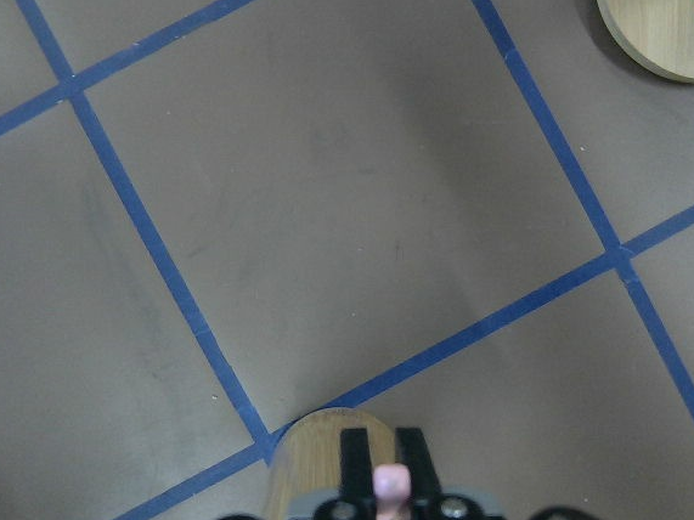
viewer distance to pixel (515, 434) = 33.7 cm
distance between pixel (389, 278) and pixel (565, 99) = 14.9 cm
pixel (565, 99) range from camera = 33.7 cm
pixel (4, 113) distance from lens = 32.5 cm
